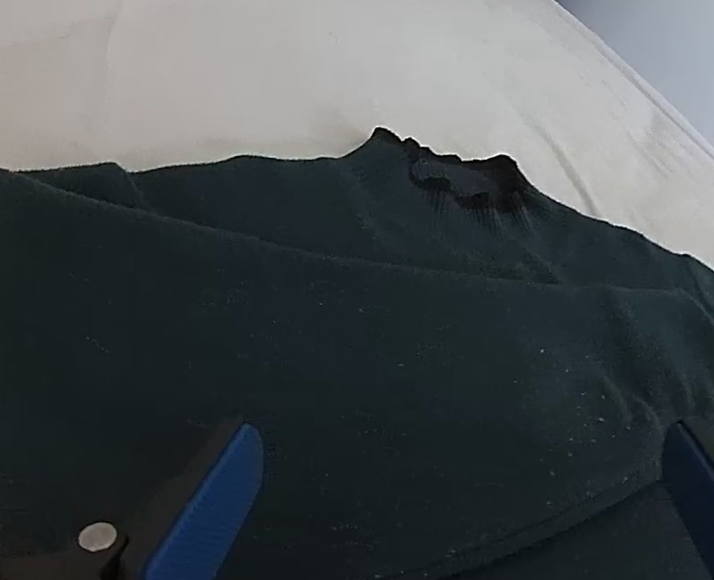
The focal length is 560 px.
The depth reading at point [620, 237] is 34 centimetres.
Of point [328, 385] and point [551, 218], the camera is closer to point [328, 385].
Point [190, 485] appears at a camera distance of 9 centimetres.
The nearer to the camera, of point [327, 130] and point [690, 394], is point [690, 394].
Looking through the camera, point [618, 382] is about 23 centimetres away.
